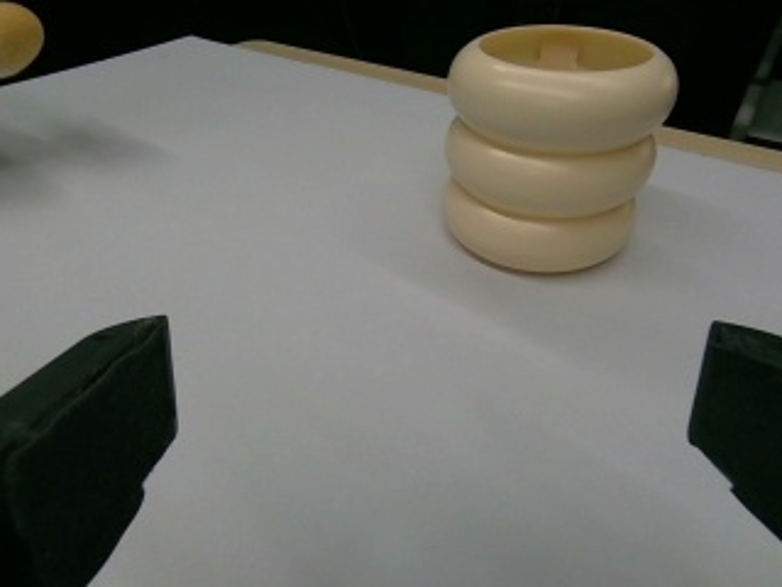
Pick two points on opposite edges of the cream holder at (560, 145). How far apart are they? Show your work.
Real span ≈ 9.7 cm
Opposite edges: (445, 145), (656, 152)
Apparent span = √((656 − 445)² + (152 − 145)²) = 211 px
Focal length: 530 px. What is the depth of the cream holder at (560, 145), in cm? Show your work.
Depth = focal length × real span / apparent span = 530 × 9.7 / 211 = 24.4 cm
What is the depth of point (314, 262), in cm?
28.6
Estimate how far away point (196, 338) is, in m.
0.24
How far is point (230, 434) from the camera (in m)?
0.20
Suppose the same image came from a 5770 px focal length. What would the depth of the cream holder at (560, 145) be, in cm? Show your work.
Depth = focal length × real span / apparent span = 5770 × 9.7 / 211 = 265.3 cm
